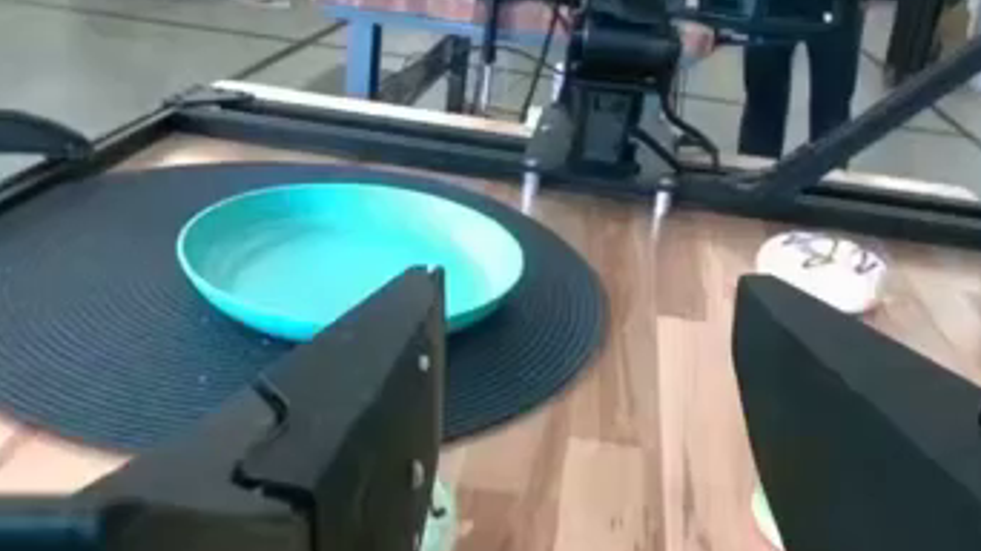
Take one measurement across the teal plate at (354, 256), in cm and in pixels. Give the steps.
True span ~ 19.9 cm
Opposite edges: (182, 268), (523, 248)
Apparent span = sqrt((523 - 182)**2 + (268 - 248)**2) = 342 px
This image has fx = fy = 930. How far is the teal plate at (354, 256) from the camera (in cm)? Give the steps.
Depth = focal length * true span / apparent span = 930 * 19.9 / 342 = 54.1 cm
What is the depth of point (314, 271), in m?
0.57
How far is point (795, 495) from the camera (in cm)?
8.9
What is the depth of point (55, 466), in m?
0.38
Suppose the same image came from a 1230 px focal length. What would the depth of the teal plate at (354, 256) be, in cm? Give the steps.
Depth = focal length * true span / apparent span = 1230 * 19.9 / 342 = 71.6 cm
